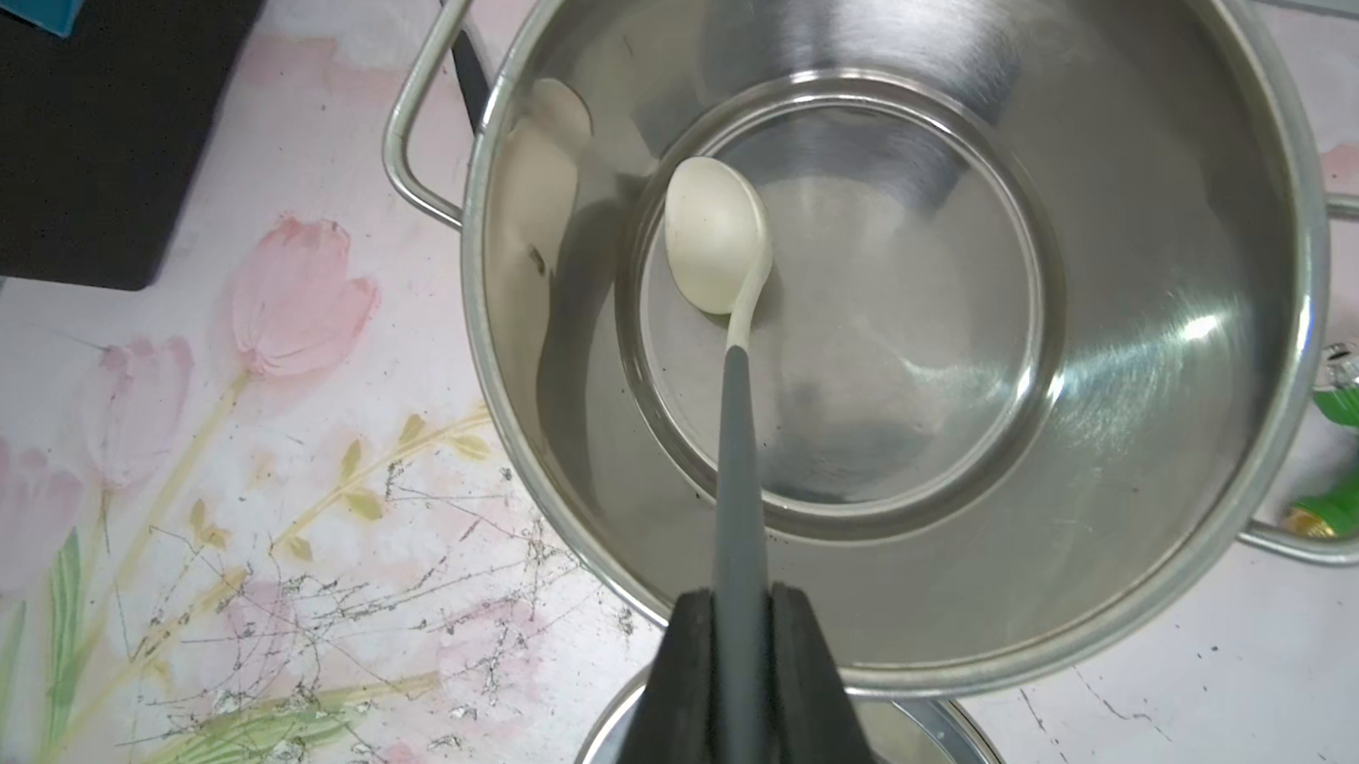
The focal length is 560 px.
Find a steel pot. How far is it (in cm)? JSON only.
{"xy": [902, 14], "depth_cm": 27.8}
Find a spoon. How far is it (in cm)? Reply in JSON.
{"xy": [717, 231], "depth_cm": 28.0}
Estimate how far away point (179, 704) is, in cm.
35.6
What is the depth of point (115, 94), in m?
0.350
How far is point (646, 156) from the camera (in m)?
0.320
